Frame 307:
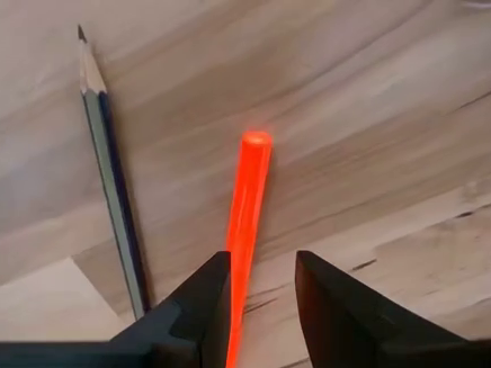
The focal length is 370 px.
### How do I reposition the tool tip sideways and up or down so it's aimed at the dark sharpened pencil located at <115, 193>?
Left by 0.049 m, then up by 0.017 m.

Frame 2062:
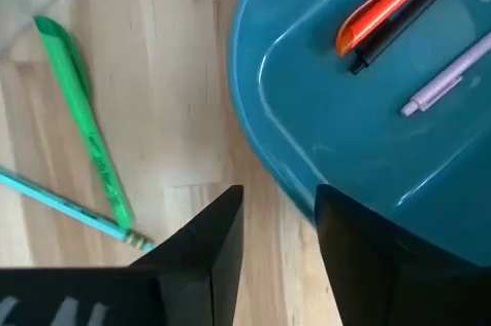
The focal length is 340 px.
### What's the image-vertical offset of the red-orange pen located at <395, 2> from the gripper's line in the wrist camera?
Up by 0.064 m.

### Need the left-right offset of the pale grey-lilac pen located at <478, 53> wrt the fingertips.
Right by 0.149 m.

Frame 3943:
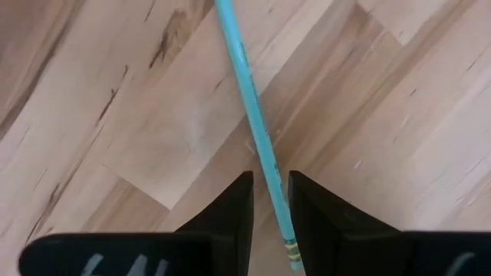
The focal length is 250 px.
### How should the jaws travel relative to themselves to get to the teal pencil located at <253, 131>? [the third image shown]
Left by 0.009 m, then up by 0.014 m, then forward by 0.025 m.

